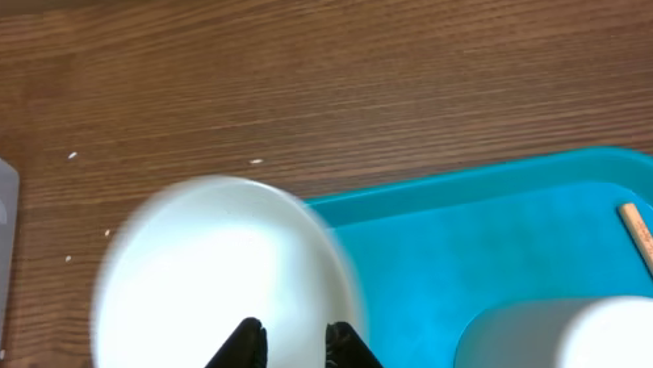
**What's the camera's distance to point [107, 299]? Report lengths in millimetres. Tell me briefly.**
Maybe 185 mm.

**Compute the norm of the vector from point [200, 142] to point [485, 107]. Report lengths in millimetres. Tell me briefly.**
Approximately 181 mm.

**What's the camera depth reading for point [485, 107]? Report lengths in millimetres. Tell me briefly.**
274 mm, roughly.

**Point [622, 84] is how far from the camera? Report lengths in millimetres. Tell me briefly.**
Depth: 276 mm.

